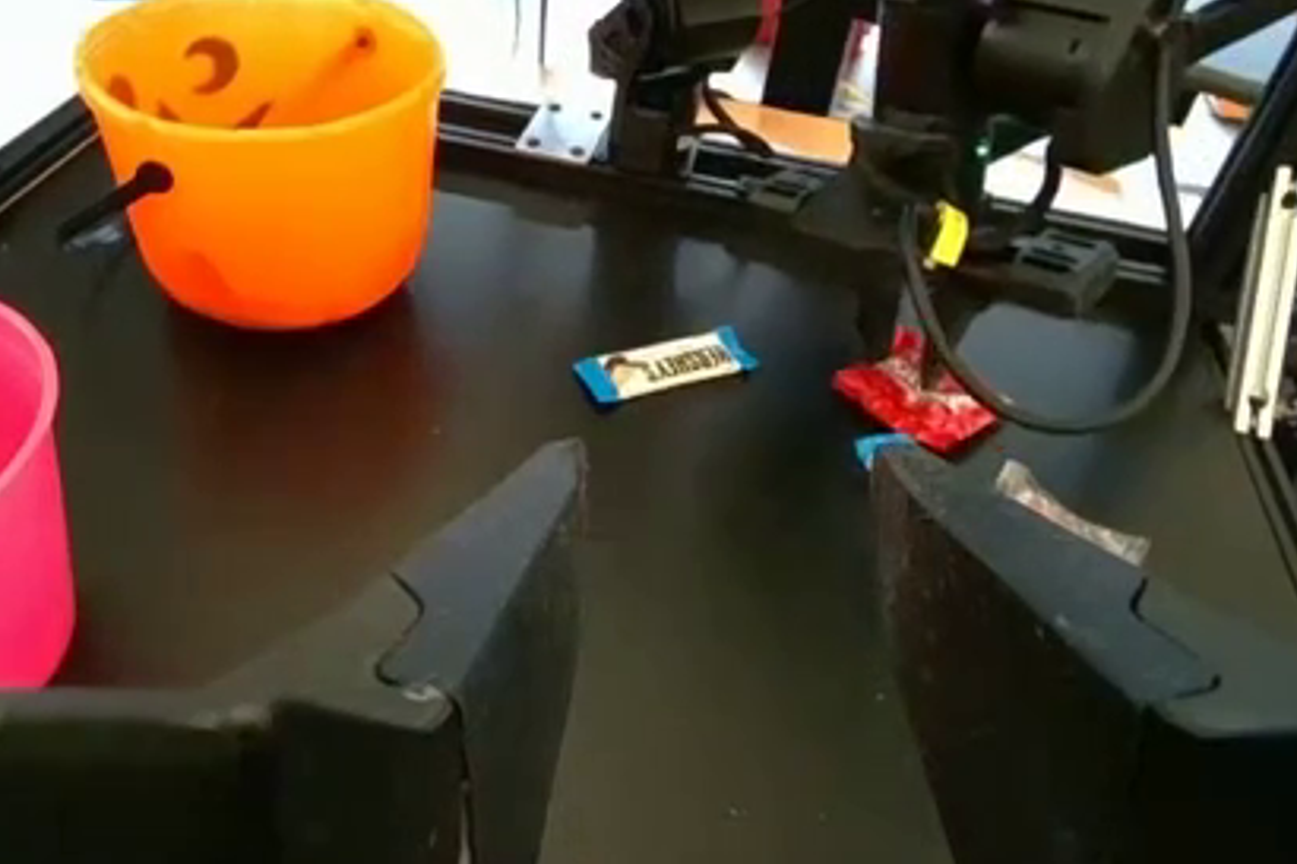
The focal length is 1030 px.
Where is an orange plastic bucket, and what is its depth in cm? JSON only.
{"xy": [257, 83], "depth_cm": 58.3}
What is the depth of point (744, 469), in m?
0.50
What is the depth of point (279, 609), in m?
0.41
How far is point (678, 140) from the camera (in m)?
0.67
